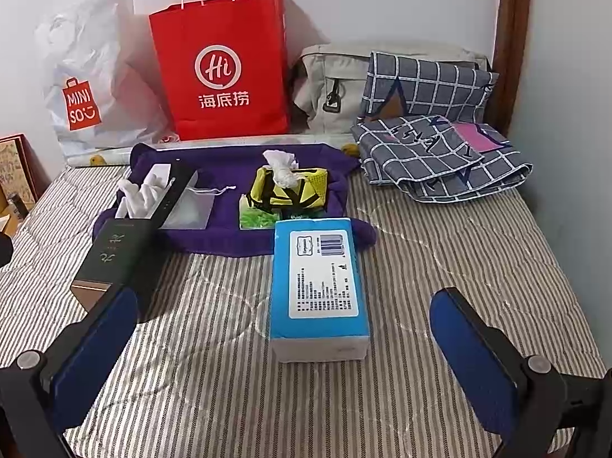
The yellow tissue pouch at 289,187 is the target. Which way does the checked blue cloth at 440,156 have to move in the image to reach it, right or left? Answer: Left.
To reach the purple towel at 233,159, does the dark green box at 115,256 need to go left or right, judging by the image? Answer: Right.
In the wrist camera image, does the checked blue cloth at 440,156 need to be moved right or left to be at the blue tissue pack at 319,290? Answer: Left.
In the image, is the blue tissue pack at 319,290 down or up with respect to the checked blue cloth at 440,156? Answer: Down.
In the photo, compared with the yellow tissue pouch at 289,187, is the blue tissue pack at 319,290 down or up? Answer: Down.
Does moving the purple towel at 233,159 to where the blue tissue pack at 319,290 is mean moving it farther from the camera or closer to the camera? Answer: Closer.
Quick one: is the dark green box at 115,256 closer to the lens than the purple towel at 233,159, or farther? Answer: Closer.
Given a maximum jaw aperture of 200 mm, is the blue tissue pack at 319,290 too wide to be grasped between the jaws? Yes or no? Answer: No.
